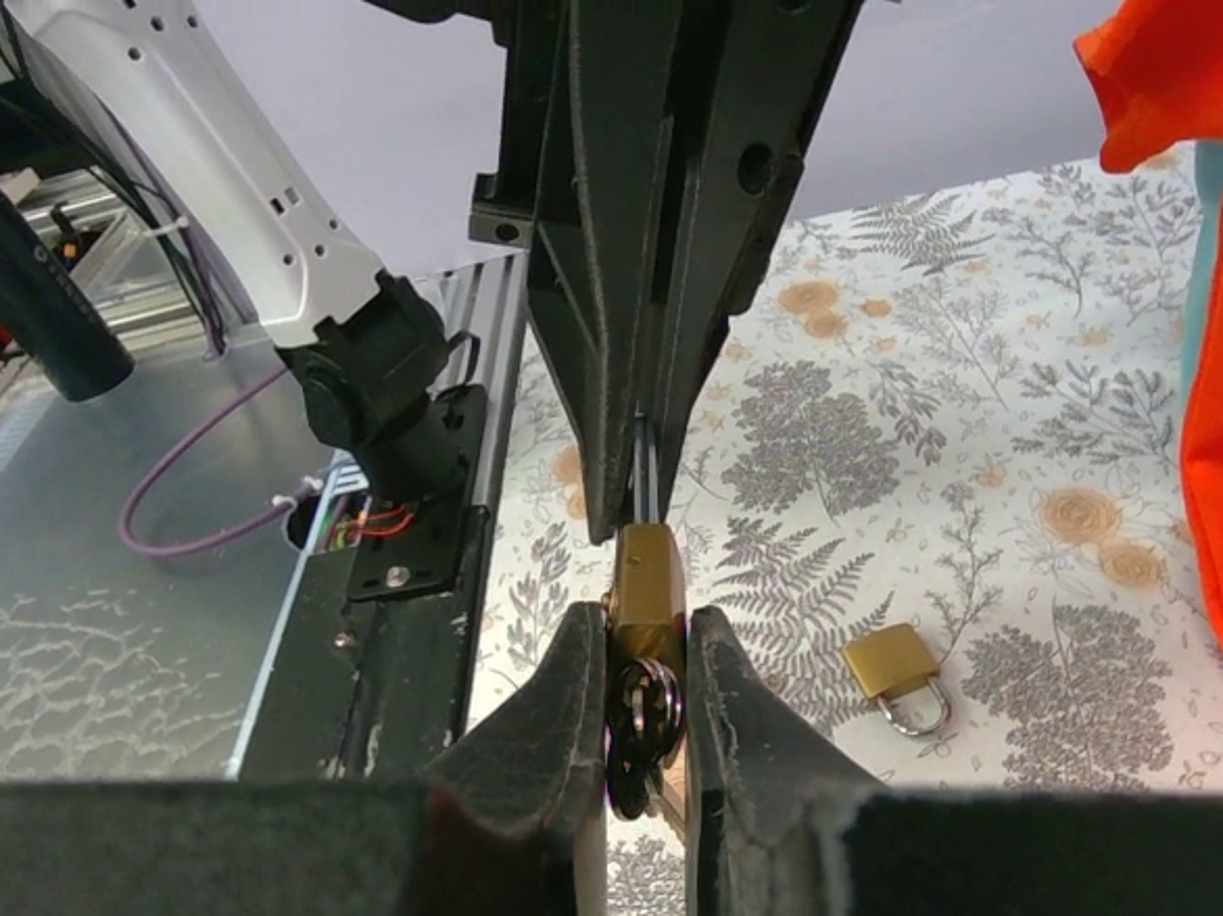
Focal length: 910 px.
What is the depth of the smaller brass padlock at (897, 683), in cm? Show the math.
Real size ≈ 3.5 cm
Edges: (870, 698), (935, 665)
Apparent size = √((935 - 870)² + (698 - 665)²) = 73 px
Distance from the camera = focal length · real size / apparent size = 910 · 3.5 / 73 = 43.6 cm
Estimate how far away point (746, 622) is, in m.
0.481
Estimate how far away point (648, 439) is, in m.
0.189
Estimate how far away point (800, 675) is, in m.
0.451
